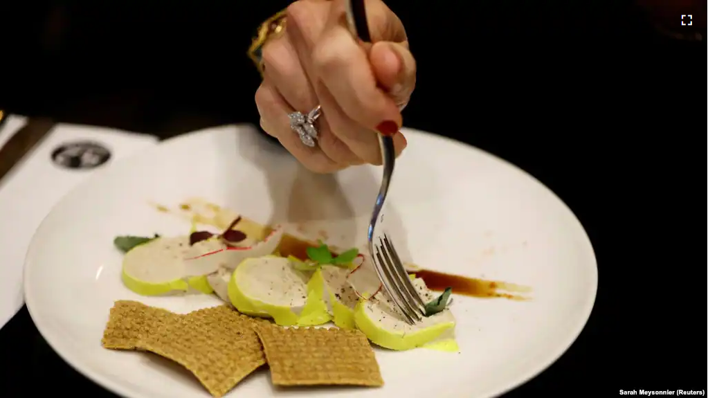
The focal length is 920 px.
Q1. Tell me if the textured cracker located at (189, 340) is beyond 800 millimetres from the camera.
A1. no

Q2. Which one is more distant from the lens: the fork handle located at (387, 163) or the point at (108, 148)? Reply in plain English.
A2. Given the fork handle located at (387, 163) and the point at (108, 148), the farther one from the lens is the point at (108, 148).

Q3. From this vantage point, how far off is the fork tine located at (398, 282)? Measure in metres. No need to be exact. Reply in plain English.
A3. Seen from the camera, the fork tine located at (398, 282) lies at a depth of 0.49 metres.

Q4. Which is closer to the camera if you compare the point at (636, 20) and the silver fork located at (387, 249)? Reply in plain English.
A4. Between the point at (636, 20) and the silver fork located at (387, 249), the lens is nearest to the silver fork located at (387, 249).

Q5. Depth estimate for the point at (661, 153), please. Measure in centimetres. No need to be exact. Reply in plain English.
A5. The camera is separated from the point at (661, 153) by 65 centimetres.

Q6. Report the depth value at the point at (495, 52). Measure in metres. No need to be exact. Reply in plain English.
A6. Relative to the camera, the point at (495, 52) sits at a depth of 0.70 metres.

